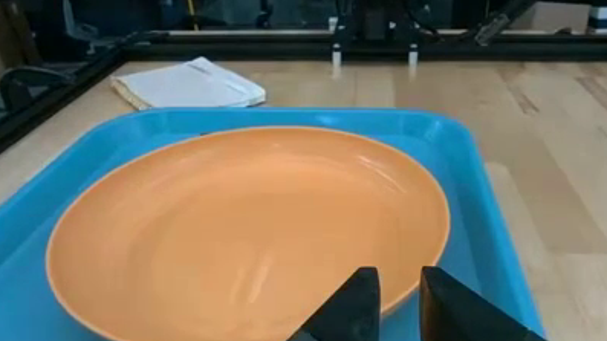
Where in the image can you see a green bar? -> not in view
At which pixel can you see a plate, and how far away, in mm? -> (246, 236), 357 millimeters
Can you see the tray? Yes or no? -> yes
